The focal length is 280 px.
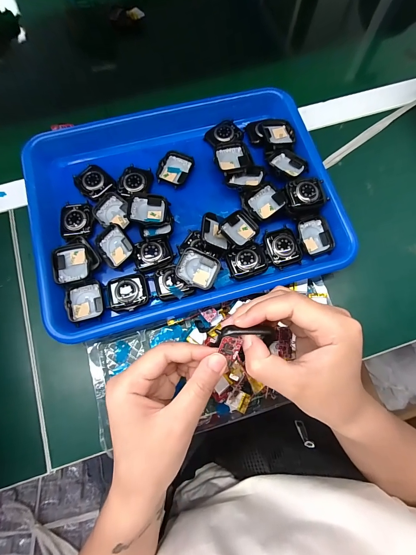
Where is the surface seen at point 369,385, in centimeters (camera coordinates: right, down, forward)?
(40.6, 27.3, 70.0)

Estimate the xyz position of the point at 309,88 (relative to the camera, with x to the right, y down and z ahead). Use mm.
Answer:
(600, -1117, 1642)

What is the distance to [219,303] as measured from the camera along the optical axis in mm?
295

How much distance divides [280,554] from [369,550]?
0.06 meters

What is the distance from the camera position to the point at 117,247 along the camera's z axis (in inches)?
12.15

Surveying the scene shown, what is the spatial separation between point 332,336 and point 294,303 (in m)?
0.03

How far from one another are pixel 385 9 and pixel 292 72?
1080 millimetres

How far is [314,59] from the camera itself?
1581mm

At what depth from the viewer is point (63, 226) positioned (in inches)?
12.33

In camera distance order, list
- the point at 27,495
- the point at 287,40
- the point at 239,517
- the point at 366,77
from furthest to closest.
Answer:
the point at 287,40
the point at 366,77
the point at 27,495
the point at 239,517

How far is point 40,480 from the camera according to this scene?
725 mm

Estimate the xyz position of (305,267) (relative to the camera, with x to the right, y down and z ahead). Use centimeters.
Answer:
(10.6, -1.1, 30.4)

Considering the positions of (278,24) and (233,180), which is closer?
(233,180)

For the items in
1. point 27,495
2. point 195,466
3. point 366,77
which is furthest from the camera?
point 366,77

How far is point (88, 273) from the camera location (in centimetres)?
28.9

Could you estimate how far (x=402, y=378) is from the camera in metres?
0.72

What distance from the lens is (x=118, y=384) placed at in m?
0.19

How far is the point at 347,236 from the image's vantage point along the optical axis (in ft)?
0.98

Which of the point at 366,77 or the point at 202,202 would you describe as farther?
the point at 366,77

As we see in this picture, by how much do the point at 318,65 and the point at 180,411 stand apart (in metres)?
2.00

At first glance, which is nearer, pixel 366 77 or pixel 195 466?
pixel 195 466

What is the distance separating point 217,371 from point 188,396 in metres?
0.03

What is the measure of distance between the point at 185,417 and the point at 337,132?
39.8cm
